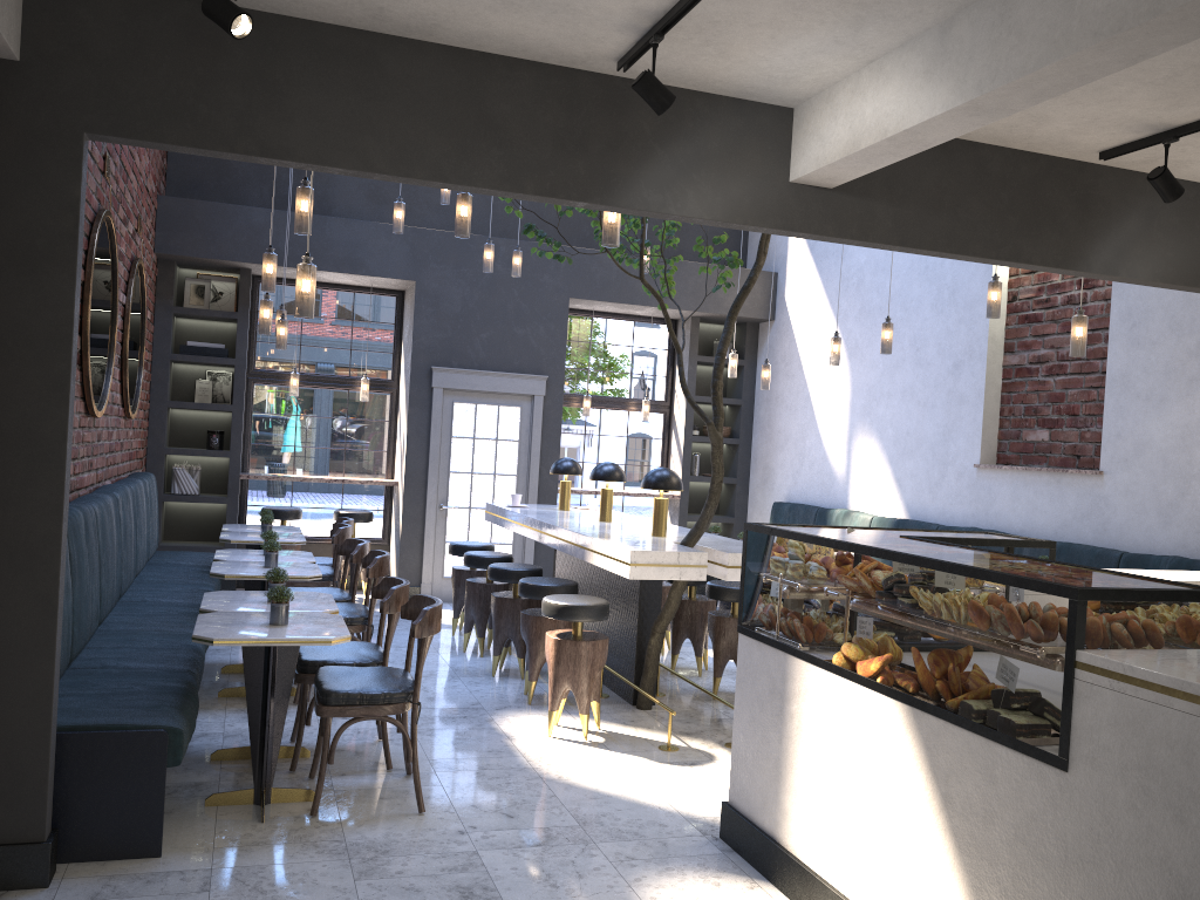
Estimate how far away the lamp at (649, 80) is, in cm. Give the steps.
Opposite edges: (652, 43), (671, 105)
Actual size ≈ 22.3 cm
Size in the image = √((671 − 652)² + (105 − 43)²) = 65 px
Focal length ≈ 1040 px
Depth = focal length × actual size / size in the image = 1040 × 22.3 / 65 = 356.8 cm
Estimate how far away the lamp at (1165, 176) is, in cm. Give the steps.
Opposite edges: (1164, 144), (1180, 196)
Actual size ≈ 22.7 cm
Size in the image = √((1180 − 1164)² + (196 − 144)²) = 54 px
Depth = focal length × actual size / size in the image = 1040 × 22.7 / 54 = 437.2 cm
